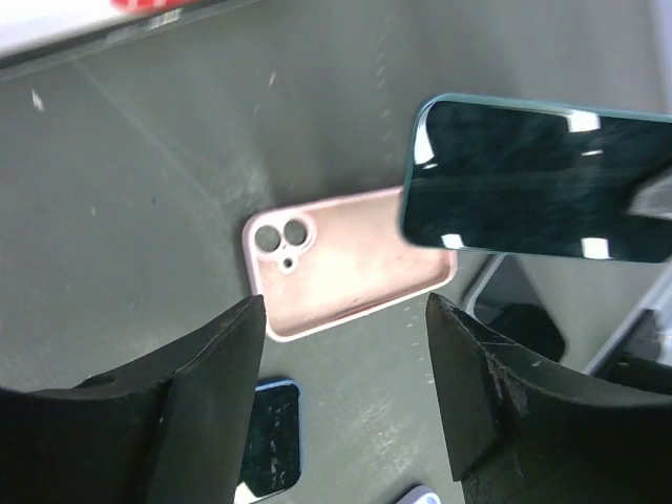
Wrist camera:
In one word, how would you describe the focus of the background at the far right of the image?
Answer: Blurry
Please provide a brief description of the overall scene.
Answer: A pink phone case lies on a dark grey surface, with a dark, glossy, phone-like panel at the upper right. Other dark, rounded rectangular objects lie nearby, and two black gripper fingers extend into view from the bottom.
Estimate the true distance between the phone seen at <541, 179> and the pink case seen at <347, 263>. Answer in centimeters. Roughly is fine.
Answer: 13 cm
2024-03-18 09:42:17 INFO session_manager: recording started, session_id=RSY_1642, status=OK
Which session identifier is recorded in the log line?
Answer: The recorded session identifier is RSY_1642.
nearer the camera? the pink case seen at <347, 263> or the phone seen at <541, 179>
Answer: the phone
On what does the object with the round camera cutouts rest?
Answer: On a dark grey surface.
